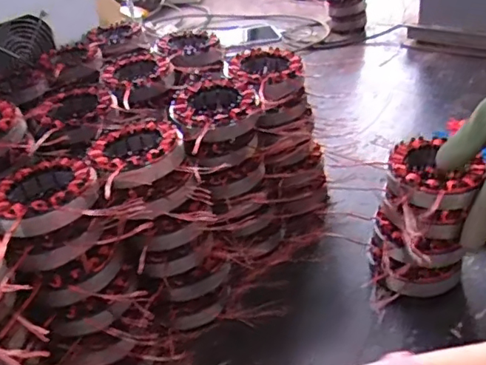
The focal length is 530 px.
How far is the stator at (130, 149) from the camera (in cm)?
49.4
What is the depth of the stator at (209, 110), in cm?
54.9
